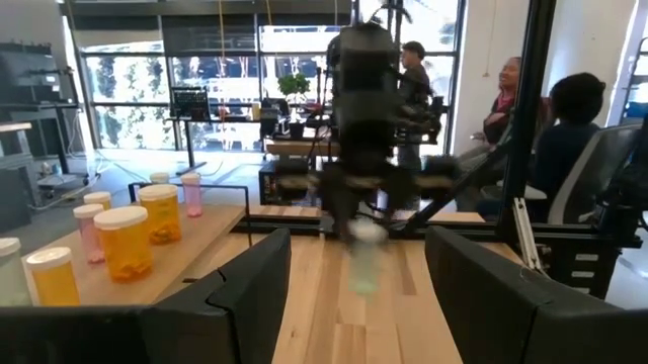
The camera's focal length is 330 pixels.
Find the depth of point [594, 85]. Measure in meters. Just the number.
1.52
How far does point [594, 85] sit from point [7, 94]? Measure in meters. Just the number.
4.80
Range to point [246, 125]? Measure in meters. Just the number.
4.27
